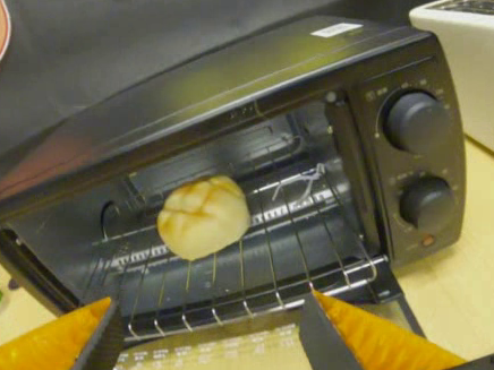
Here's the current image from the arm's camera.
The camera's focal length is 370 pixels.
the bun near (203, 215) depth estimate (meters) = 0.253
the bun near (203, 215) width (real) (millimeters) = 69
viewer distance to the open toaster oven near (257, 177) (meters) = 0.410
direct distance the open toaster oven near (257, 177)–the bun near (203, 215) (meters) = 0.169
